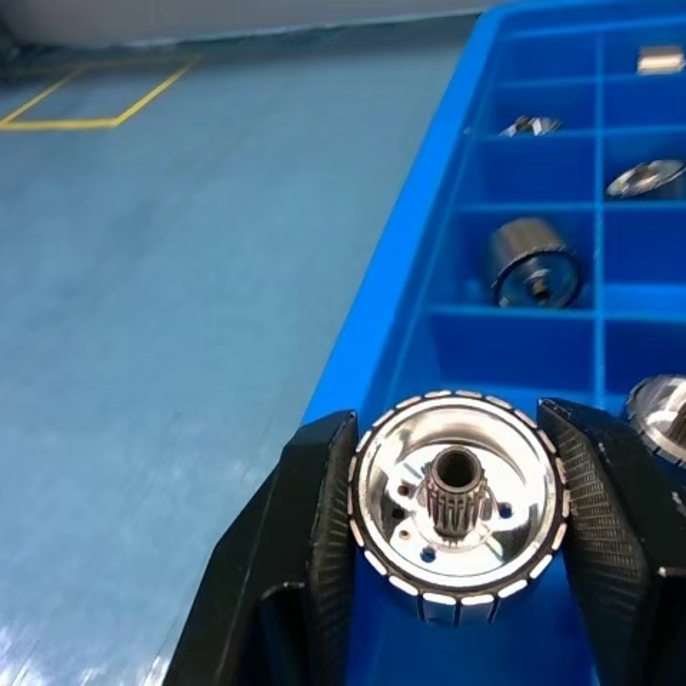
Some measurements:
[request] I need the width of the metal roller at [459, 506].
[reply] Probably around 3.5cm.
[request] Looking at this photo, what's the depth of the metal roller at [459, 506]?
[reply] Around 8.3cm.
